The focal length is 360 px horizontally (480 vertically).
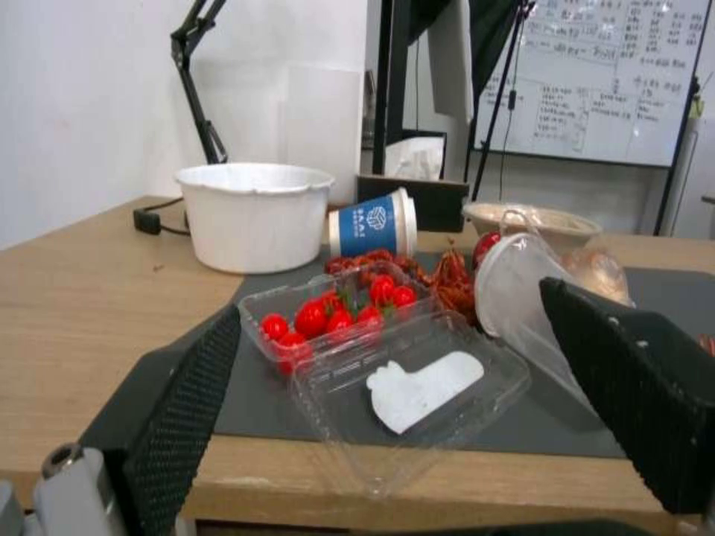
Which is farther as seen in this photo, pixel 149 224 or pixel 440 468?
pixel 149 224

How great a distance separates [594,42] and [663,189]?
46.98 inches

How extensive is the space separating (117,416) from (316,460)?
17.4 cm

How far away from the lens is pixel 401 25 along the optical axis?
87.5cm

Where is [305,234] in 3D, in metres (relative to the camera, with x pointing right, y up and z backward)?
(-0.072, 0.042, -0.492)

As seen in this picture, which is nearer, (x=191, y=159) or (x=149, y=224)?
(x=149, y=224)

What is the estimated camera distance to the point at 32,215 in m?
0.826

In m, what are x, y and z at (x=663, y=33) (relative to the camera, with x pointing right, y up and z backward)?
(2.068, 1.245, -2.429)

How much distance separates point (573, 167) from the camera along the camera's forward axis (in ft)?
9.497

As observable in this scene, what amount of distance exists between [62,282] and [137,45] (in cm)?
50.4

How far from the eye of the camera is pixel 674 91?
2507mm

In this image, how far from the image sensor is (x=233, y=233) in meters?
0.450

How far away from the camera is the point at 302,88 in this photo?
72.2 centimetres

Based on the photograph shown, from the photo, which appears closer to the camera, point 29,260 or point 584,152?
point 29,260

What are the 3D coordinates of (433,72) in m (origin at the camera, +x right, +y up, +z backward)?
(0.315, 0.651, -1.536)

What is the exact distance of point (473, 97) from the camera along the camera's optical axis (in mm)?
1246

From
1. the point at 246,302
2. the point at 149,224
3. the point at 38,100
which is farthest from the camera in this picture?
the point at 38,100

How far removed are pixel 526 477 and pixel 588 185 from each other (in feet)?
10.802

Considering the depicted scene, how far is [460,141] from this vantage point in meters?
2.664

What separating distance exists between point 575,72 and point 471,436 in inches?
111.63

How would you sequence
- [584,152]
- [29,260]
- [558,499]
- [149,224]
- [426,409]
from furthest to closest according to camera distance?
[584,152]
[149,224]
[29,260]
[426,409]
[558,499]

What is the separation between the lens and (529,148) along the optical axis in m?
2.561

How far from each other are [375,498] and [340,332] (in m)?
0.113
